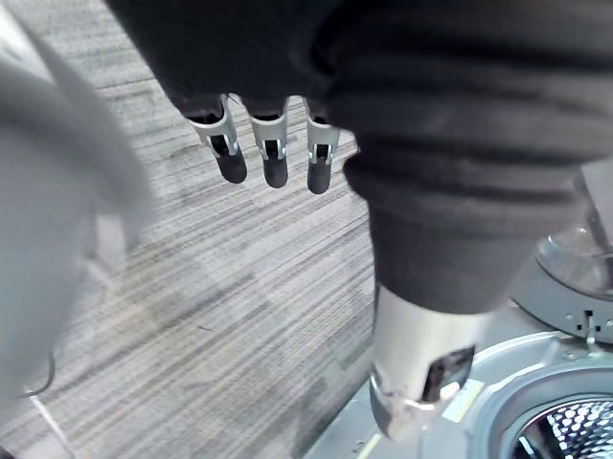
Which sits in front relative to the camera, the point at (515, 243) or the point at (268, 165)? The point at (515, 243)
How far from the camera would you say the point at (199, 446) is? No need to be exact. 20 in
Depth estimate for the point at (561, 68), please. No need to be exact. 2 in
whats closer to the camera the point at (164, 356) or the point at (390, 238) The point at (390, 238)
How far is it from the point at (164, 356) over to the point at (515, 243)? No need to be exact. 23 in
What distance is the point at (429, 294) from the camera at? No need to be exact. 3 in
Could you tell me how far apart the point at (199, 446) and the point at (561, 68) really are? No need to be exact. 26 in
